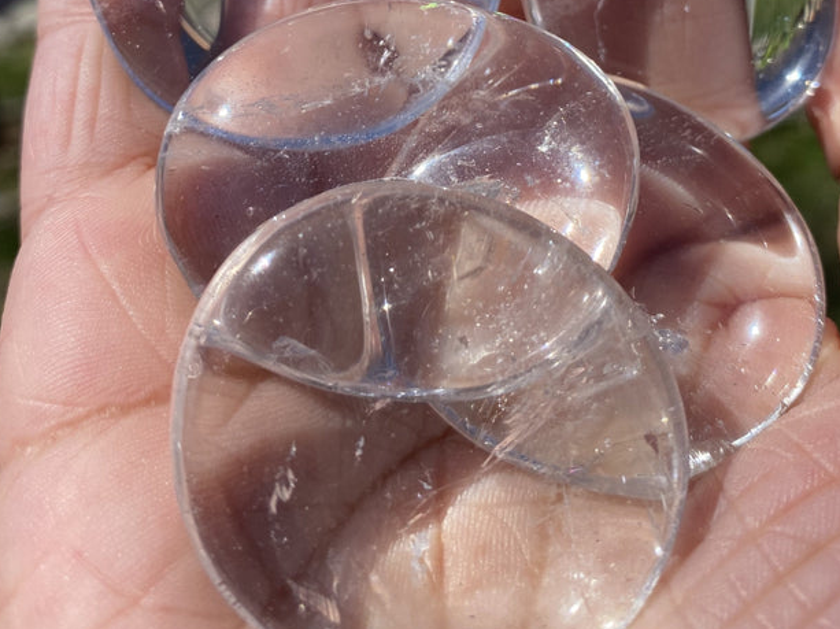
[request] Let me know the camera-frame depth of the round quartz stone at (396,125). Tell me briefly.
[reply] It's 13.8 centimeters away.
